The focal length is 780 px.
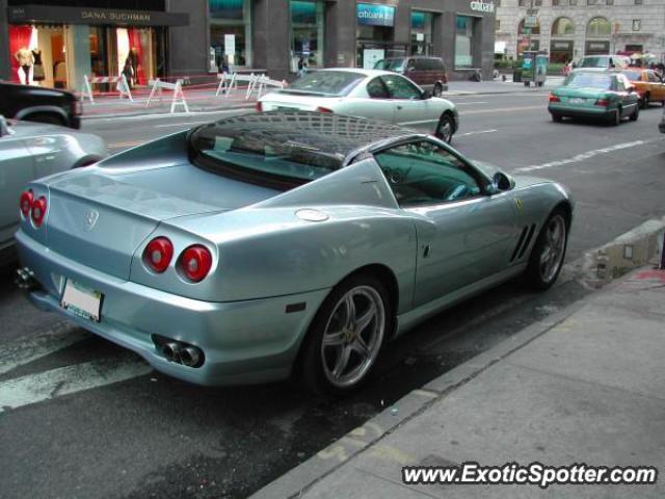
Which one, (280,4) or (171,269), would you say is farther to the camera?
(280,4)

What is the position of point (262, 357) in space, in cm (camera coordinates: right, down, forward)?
(-33, 51, 370)

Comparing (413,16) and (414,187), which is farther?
(413,16)

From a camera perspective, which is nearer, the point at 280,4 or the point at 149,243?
the point at 149,243

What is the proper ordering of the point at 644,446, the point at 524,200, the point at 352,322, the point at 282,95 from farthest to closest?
the point at 282,95, the point at 524,200, the point at 352,322, the point at 644,446

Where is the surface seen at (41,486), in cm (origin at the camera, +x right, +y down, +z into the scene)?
(-124, 101, 333)

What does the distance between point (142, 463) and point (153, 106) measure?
72.8 ft

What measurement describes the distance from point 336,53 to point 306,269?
38.8m

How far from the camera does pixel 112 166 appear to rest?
484cm

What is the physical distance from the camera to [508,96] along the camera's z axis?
3722cm

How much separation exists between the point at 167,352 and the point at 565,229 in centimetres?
397

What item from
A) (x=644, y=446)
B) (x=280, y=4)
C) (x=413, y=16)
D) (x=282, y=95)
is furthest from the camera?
(x=413, y=16)

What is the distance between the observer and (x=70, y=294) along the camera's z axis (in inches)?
161

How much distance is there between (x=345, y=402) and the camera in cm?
427

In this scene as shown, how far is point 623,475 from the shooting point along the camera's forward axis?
3287 millimetres

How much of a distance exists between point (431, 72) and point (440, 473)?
32.6m

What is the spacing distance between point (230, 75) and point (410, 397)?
3000 centimetres

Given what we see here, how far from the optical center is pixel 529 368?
4.43 m

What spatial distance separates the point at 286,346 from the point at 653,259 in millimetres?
5157

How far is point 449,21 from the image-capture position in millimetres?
49500

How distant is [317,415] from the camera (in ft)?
13.5

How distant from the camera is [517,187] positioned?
585cm

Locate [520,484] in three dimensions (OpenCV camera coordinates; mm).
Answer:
(776, 974, 3227)
